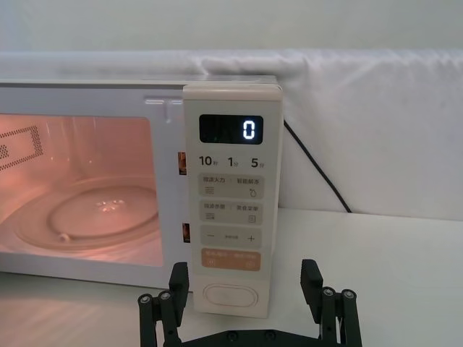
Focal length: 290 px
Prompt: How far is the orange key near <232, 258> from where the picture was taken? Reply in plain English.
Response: 27.4 centimetres.

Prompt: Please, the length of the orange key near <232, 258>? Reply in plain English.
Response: Around 5.7 centimetres, longest side.

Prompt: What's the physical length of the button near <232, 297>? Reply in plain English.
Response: It comes to about 5.7 centimetres.

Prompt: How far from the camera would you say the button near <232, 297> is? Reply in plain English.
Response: Somewhere near 29.2 centimetres.

